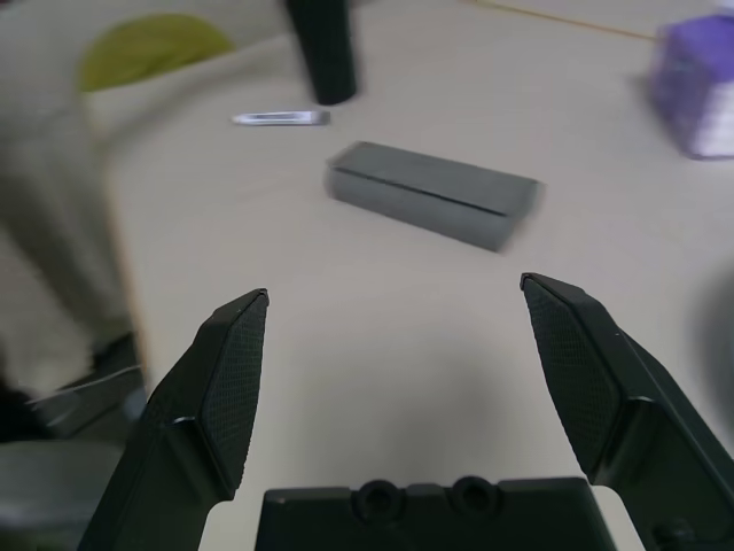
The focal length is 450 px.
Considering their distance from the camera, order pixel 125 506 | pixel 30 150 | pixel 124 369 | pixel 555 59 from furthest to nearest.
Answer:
pixel 124 369
pixel 30 150
pixel 555 59
pixel 125 506

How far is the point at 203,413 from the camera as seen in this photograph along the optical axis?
0.08 meters

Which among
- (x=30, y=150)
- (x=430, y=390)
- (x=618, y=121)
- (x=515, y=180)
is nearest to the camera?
(x=430, y=390)

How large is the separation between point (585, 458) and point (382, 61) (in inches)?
22.38

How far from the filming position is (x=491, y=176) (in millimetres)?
312

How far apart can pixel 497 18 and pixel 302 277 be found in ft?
1.73

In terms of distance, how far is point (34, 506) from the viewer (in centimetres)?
33.2

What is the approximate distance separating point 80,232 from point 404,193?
105.2 centimetres

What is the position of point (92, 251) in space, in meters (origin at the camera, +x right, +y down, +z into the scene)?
(-0.678, -0.059, 1.129)

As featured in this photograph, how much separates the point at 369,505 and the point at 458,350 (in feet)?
0.65

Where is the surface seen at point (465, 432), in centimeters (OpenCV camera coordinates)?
(5.1, 7.7, 22.1)

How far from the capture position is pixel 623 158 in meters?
0.36

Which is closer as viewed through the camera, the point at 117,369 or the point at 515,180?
the point at 515,180

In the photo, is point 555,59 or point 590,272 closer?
point 590,272

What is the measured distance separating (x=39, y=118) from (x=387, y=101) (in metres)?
0.85

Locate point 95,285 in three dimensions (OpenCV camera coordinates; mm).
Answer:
(-698, 26, 1176)

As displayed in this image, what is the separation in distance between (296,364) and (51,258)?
3.620ft

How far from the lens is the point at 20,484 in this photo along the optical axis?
0.34 m

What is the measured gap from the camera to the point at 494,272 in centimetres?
29.0

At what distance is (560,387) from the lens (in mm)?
106

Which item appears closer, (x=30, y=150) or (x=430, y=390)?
(x=430, y=390)

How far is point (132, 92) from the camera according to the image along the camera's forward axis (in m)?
0.62

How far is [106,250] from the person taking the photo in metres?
1.14
